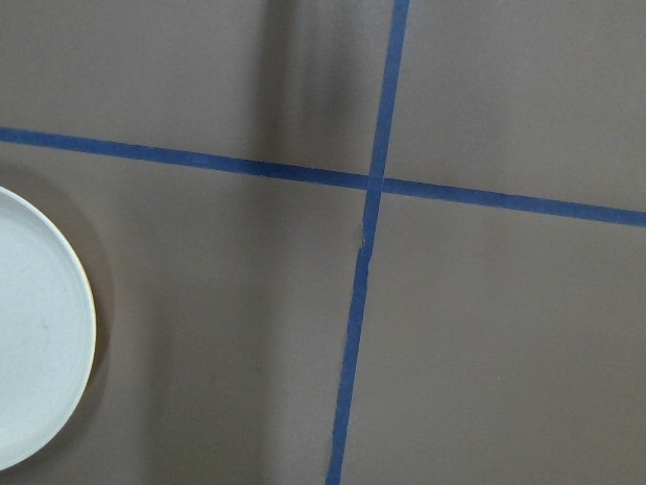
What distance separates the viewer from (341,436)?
342mm

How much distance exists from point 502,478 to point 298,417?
0.491 ft

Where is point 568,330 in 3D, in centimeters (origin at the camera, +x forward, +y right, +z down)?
(33.5, 17.0, 6.1)

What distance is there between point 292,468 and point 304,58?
0.287 m

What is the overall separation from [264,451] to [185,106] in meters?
0.248

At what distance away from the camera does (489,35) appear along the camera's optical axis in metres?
0.327

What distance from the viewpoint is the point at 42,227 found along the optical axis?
32.3 centimetres

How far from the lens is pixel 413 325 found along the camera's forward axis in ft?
1.105

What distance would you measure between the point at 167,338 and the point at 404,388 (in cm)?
17.1

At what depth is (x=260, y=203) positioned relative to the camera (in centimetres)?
33.5

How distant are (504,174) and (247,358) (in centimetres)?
21.9

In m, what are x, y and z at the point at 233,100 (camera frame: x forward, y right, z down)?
(0.332, -0.062, -0.098)

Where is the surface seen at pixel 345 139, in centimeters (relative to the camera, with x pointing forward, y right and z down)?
(33.2, 1.6, -7.1)

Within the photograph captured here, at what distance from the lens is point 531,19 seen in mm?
326

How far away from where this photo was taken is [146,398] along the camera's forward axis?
34.4cm

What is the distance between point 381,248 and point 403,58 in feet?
0.428

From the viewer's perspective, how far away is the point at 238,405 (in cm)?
34.2

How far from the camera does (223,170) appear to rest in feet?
1.098
